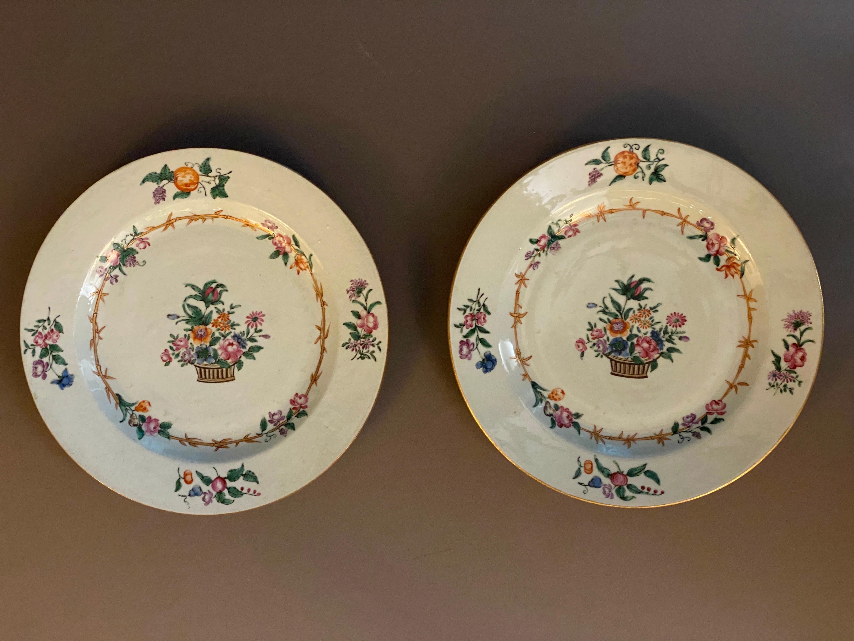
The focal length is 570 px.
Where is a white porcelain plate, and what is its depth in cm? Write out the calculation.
Position in the image: (635, 324)
Edge pixels: (451, 352), (820, 293)
Apparent size = sqrt((820 - 451)^2 + (352 - 293)^2) = 374 px
Physical size ≈ 23.0 cm
Distance from the camera = focal length * physical size / apparent size = 570 * 23.0 / 374 = 35.1 cm
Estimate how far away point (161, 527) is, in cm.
38.0
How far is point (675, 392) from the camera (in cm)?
35.3
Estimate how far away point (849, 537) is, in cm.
38.2
